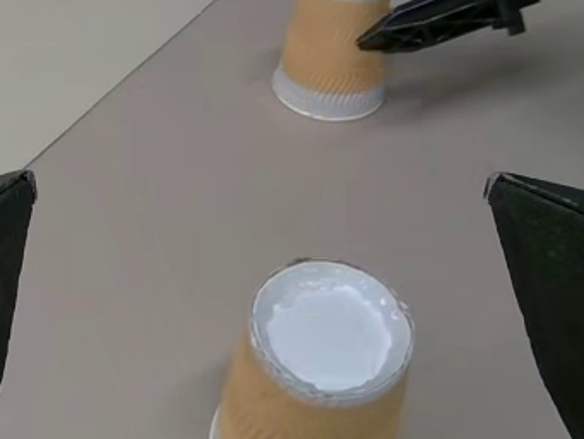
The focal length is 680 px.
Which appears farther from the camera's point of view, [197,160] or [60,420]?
[197,160]

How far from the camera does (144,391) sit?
0.914 ft

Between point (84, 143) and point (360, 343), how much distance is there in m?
0.23

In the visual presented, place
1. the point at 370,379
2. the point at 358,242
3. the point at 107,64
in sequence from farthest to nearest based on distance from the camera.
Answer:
the point at 107,64 → the point at 358,242 → the point at 370,379

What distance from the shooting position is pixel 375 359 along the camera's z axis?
0.693 feet

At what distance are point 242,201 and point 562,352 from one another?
27.9 centimetres

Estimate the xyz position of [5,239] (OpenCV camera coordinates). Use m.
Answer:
(-0.037, 0.003, 0.085)

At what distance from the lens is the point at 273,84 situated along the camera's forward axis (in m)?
0.44

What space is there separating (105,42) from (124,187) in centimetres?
15.1

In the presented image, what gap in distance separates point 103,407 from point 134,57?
0.26 m

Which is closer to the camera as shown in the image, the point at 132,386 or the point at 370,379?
the point at 370,379

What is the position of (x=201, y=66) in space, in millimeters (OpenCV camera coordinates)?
(-61, -103, 446)

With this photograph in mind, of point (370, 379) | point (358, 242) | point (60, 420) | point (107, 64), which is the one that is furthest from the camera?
point (107, 64)

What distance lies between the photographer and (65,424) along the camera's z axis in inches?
10.41

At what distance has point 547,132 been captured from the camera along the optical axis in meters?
0.42

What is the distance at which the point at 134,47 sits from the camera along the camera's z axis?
0.46 metres

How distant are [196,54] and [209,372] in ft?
0.81

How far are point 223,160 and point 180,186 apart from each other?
0.03 metres

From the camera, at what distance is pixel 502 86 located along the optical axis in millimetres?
455

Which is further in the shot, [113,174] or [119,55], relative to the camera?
[119,55]

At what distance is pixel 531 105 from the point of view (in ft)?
1.45

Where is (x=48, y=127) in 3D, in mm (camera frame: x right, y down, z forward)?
(-145, -54, 387)

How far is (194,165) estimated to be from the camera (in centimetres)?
37.7
